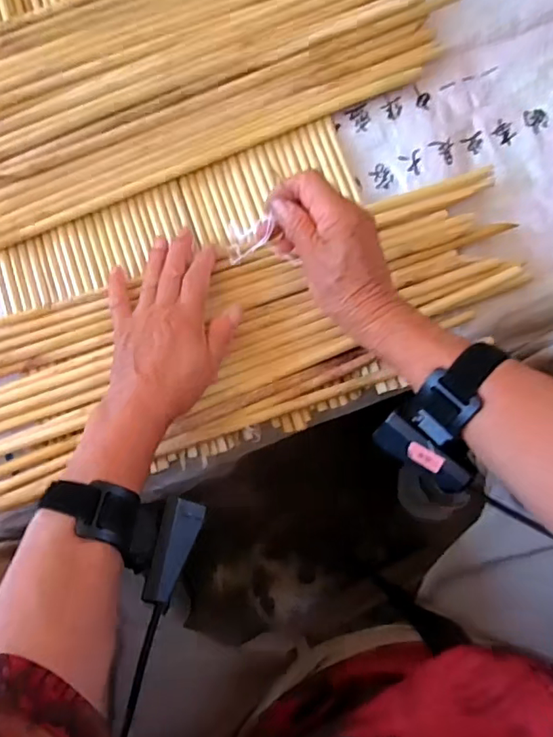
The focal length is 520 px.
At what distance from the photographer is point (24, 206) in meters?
0.435

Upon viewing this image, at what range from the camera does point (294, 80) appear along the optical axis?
46.5 cm

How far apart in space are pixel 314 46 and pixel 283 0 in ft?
0.154

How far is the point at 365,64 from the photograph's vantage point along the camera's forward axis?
47.6 centimetres

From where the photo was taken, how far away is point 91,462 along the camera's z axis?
1.044 ft

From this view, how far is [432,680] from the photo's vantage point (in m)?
0.272

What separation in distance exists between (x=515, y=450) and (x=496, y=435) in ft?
0.044

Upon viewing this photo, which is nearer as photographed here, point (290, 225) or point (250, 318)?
point (290, 225)

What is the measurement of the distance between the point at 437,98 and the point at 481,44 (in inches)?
2.45

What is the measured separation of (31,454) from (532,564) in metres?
0.391

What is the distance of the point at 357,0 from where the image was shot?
0.475 meters

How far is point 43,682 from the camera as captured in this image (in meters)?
0.232

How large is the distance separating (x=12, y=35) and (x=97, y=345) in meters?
0.277

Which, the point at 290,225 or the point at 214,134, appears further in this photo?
the point at 214,134

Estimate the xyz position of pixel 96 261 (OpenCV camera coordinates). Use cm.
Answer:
(-15.9, -9.0, 44.7)

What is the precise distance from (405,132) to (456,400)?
271mm

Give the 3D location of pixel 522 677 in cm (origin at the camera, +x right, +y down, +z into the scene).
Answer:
(11.4, 14.7, 24.6)

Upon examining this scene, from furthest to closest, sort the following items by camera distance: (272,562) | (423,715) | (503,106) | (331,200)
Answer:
1. (272,562)
2. (503,106)
3. (331,200)
4. (423,715)

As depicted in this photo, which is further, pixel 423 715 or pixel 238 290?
pixel 238 290

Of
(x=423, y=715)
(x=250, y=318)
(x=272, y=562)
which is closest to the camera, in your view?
(x=423, y=715)

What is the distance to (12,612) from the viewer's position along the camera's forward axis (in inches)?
10.11

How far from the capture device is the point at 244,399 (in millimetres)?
419

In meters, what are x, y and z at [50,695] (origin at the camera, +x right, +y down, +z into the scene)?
(-0.109, 0.158, 0.230)
